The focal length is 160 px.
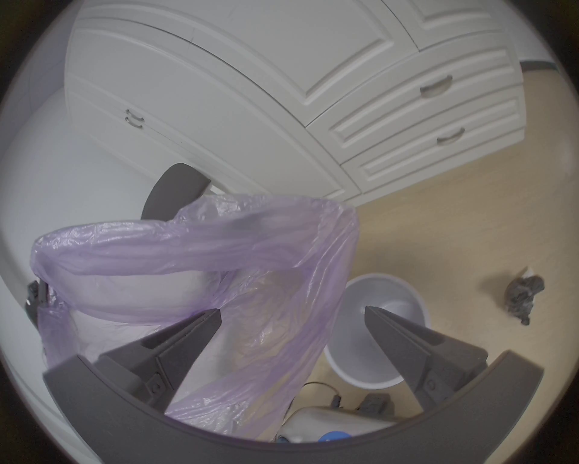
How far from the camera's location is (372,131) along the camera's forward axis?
39.0 centimetres

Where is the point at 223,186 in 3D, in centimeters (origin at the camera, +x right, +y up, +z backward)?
(-33.2, 23.1, -73.2)

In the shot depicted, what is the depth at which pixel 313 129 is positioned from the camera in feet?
1.41

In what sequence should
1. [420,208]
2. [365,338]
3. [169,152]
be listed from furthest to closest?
[169,152] → [420,208] → [365,338]

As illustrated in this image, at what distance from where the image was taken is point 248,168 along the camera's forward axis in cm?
61.4

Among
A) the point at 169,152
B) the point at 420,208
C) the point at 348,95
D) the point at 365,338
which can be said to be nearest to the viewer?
the point at 348,95

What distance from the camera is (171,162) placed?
61.4cm

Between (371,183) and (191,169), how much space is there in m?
0.76

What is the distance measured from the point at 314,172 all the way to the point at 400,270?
473 mm

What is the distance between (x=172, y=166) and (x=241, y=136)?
34.8 cm

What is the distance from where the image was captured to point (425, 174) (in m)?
0.47

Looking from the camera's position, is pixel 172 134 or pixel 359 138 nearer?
pixel 359 138

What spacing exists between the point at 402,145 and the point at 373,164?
0.401 ft

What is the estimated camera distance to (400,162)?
45.7 centimetres

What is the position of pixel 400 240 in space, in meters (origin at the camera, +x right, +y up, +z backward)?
(0.403, -0.025, -0.495)

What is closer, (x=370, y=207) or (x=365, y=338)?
(x=365, y=338)

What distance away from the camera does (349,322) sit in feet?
1.24

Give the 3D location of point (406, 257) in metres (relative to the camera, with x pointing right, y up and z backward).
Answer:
(0.398, -0.084, -0.454)

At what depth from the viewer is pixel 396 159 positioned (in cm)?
45.1

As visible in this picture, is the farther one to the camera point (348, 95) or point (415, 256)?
point (415, 256)

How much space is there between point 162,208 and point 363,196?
0.89m

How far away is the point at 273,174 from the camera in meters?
0.63

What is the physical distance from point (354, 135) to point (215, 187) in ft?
1.98
